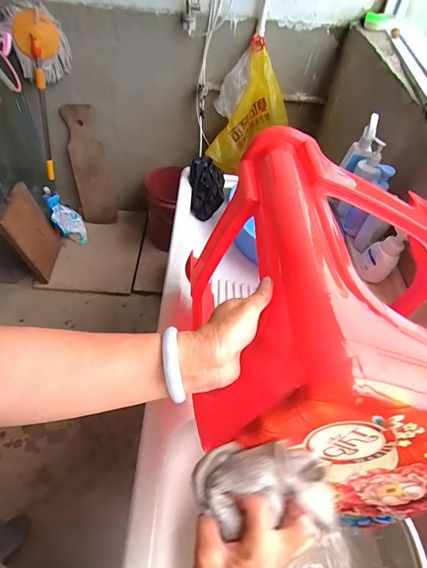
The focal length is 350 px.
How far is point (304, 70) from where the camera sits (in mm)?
1680

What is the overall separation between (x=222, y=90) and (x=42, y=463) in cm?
175.5

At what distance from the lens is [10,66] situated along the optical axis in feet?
4.461

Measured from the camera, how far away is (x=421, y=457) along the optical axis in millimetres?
342

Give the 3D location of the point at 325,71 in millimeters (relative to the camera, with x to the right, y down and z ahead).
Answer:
(521, -992, 1622)

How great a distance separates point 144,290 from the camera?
1.888 m

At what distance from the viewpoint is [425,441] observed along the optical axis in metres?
0.323

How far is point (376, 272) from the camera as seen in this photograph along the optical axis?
2.848ft

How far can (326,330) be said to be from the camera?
32.3cm

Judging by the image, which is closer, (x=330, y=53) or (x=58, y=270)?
(x=330, y=53)

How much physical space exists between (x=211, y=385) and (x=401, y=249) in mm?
690

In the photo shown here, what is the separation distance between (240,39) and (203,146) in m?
0.500

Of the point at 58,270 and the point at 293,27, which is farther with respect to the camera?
the point at 58,270

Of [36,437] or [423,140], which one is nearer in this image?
[423,140]

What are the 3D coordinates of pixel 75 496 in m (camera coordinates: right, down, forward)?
(-0.467, 0.718, 1.189)

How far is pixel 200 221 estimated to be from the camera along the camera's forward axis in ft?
3.535

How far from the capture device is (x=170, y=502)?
63.0 centimetres

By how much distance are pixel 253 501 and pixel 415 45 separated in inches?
70.86

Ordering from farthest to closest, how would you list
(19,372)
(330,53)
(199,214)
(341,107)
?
1. (330,53)
2. (341,107)
3. (199,214)
4. (19,372)

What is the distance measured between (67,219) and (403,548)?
197.0 centimetres

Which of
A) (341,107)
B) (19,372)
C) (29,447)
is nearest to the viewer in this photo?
(19,372)

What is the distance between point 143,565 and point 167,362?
373 mm

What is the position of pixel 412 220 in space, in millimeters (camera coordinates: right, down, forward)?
(303, -96, 533)
